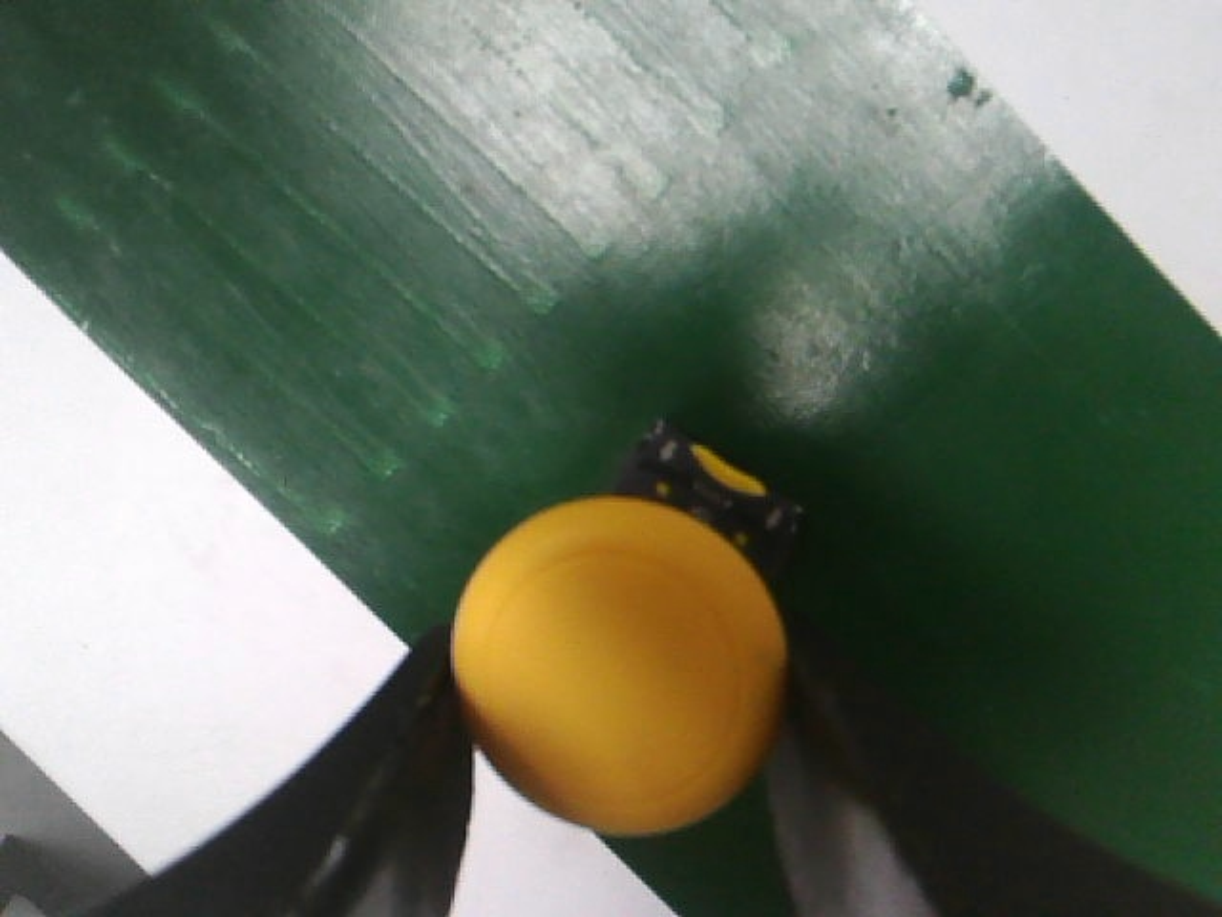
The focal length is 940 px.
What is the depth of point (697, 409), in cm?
17.3
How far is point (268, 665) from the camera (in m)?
0.27
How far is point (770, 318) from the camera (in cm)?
16.9
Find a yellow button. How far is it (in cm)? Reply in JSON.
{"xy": [621, 639], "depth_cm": 9.7}
